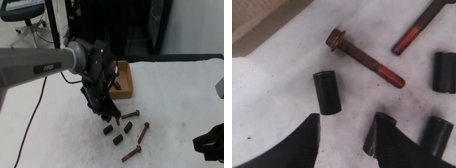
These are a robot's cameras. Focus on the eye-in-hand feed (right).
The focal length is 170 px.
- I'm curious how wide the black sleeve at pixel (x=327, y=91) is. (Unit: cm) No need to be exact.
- 2 cm
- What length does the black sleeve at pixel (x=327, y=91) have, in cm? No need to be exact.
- I'd guess 3 cm.
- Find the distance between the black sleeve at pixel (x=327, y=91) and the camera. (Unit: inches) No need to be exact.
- Around 5 in.
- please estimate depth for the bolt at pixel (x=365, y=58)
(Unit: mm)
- Close to 143 mm.
